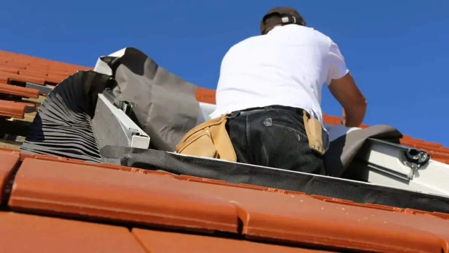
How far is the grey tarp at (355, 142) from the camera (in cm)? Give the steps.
Edge pixels: (325, 173), (398, 130)
Actual size ≈ 29.7 cm
Size in pixels = sqrt((398 - 325)^2 + (173 - 130)^2) = 85 px
Focal length ≈ 1110 px
Distance = focal length * actual size / size in pixels = 1110 * 29.7 / 85 = 387.8 cm
